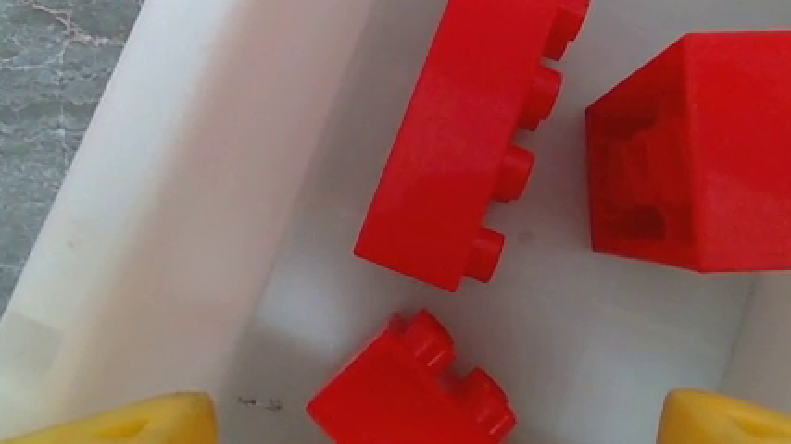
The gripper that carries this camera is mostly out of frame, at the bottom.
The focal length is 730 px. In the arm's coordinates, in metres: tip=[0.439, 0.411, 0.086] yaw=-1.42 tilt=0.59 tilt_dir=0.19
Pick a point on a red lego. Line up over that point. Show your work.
Red lego: pixel (423, 428)
Where the gripper would land: (440, 380)
Offset right in the image ≈ -0.003 m
Offset up in the image ≈ -0.008 m
Image right, in the arm's axes = (cos(yaw), sin(yaw)) = (cos(-1.42), sin(-1.42)) = (0.150, -0.989)
Image up, in the arm's axes = (-sin(yaw), cos(yaw)) = (0.989, 0.150)
Move = offset right × image right + offset up × image up = -0.003 × (0.150, -0.989) + (-0.008) × (0.989, 0.150) = (-0.008, 0.002) m
Target = tip + move = (0.439, 0.411) + (-0.008, 0.002) = (0.431, 0.413) m
Length of the move = √((-0.008)² + 0.002²) = 0.008 m
Lined up before the move (within 0.02 m)? 0.008 < 0.02, so yes
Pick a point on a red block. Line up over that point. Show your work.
Red block: pixel (486, 86)
Where the gripper would land: (440, 380)
Offset right in the image ≈ 0.008 m
Offset up in the image ≈ 0.051 m
Image right, in the arm's axes = (cos(yaw), sin(yaw)) = (cos(-1.42), sin(-1.42)) = (0.150, -0.989)
Image up, in the arm's axes = (-sin(yaw), cos(yaw)) = (0.989, 0.150)
Move = offset right × image right + offset up × image up = 0.008 × (0.150, -0.989) + 0.051 × (0.989, 0.150) = (0.052, 0.000) m
Target = tip + move = (0.439, 0.411) + (0.052, 0.000) = (0.491, 0.411) m
Length of the move = √(0.052² + 0.000²) = 0.052 m
Lined up before the move (within 0.02 m)? 0.052 ≥ 0.02, so no
